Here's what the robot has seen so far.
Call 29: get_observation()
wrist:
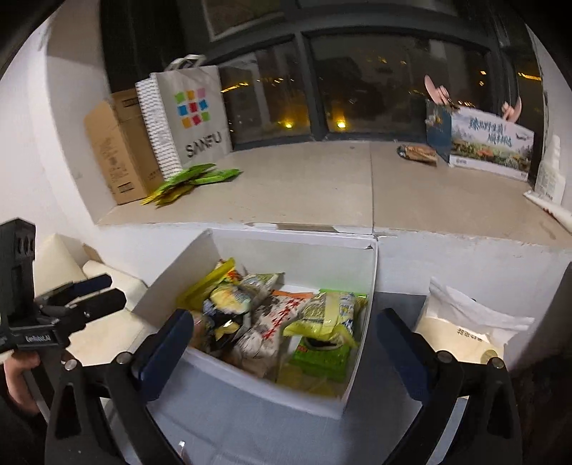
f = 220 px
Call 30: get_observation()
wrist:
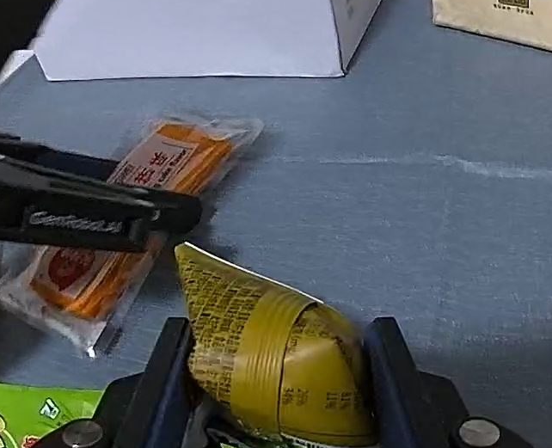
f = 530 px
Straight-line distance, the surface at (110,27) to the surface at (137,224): 0.240 metres.
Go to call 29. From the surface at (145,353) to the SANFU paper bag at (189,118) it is 0.766 metres.
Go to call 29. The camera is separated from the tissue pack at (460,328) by 0.161 metres.
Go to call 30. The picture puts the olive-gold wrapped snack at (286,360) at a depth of 0.099 metres.
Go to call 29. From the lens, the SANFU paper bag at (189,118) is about 0.605 metres away.
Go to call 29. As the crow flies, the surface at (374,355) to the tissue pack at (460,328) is 0.126 metres.
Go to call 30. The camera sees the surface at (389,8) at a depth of 0.403 metres.
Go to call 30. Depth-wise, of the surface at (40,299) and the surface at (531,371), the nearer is the surface at (531,371).
